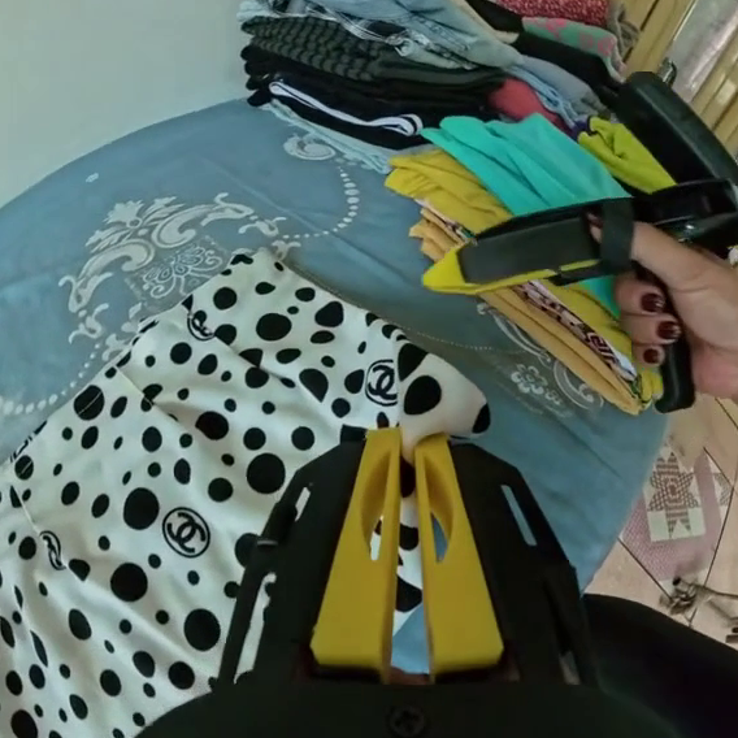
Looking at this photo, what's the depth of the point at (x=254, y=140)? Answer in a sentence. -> Measured from the camera, the point at (x=254, y=140) is 697 millimetres away.
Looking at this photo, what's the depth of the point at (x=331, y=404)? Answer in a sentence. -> Measured from the camera, the point at (x=331, y=404) is 370 millimetres away.
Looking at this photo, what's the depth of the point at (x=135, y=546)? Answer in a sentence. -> Measured from the camera, the point at (x=135, y=546) is 278 millimetres away.
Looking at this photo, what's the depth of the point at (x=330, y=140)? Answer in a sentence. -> Measured from the camera, the point at (x=330, y=140) is 699 millimetres away.
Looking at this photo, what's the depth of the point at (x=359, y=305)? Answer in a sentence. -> Measured from the camera, the point at (x=359, y=305) is 452 millimetres away.
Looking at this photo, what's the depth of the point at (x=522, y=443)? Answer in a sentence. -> Measured from the camera, the point at (x=522, y=443) is 368 millimetres away.
